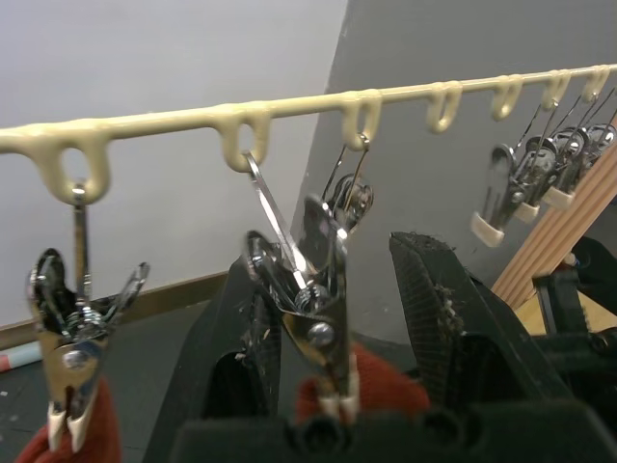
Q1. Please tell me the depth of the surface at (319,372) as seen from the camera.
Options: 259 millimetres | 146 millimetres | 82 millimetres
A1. 82 millimetres

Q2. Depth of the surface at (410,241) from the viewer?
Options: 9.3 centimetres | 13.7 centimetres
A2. 9.3 centimetres

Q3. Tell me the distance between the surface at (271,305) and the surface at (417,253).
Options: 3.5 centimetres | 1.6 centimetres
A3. 3.5 centimetres

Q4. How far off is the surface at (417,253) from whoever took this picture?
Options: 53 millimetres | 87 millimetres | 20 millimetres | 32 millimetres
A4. 87 millimetres

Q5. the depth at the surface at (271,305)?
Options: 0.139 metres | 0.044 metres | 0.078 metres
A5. 0.078 metres

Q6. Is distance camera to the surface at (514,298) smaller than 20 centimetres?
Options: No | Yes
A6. No

